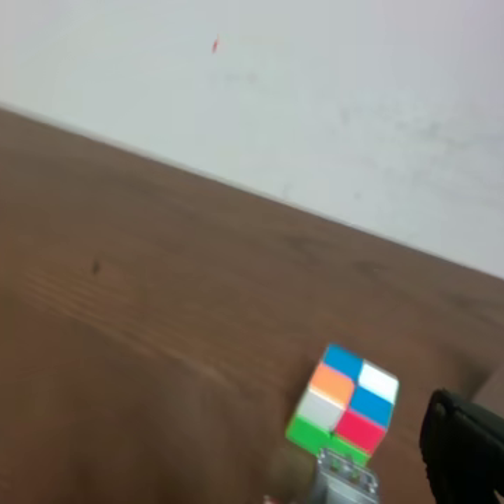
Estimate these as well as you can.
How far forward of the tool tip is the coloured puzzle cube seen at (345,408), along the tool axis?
Approximately 131 millimeters.

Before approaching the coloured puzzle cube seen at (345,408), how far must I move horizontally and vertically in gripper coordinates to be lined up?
88 millimeters to the right, 129 millimeters down.

